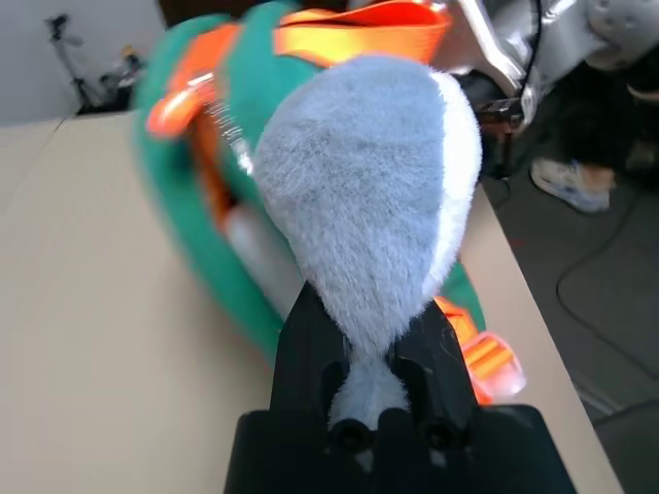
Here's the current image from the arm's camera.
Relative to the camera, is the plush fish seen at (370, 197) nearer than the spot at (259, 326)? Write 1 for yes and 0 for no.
1

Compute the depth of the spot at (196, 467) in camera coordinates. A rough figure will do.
It's roughly 29 centimeters from the lens.

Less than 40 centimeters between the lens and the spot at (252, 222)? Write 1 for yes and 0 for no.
1

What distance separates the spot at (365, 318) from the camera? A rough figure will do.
That's 10 centimeters.

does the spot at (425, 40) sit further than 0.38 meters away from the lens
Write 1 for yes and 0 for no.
0

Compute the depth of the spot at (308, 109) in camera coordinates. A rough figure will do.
The spot at (308, 109) sits about 11 centimeters away.

